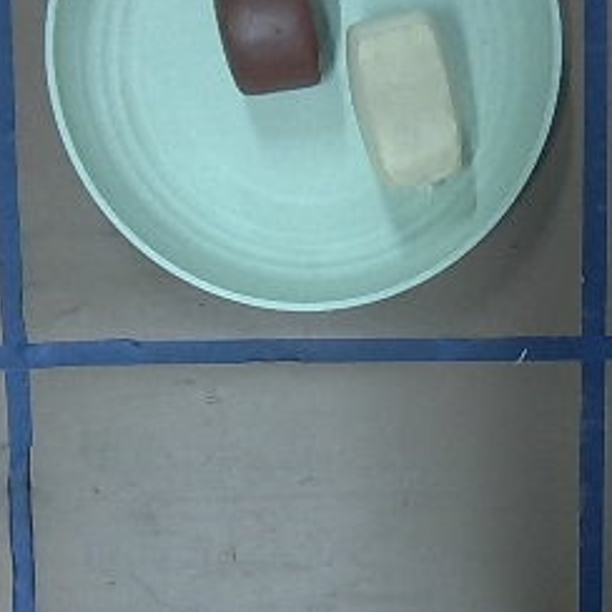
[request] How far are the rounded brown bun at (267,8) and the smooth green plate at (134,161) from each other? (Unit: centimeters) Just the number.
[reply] 8.7
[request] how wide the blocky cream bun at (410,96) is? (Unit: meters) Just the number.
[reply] 0.037
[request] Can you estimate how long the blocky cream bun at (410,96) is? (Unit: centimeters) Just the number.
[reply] 6.5
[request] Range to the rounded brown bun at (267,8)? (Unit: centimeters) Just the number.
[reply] 43.0
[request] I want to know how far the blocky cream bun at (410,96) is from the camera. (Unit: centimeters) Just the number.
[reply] 43.2
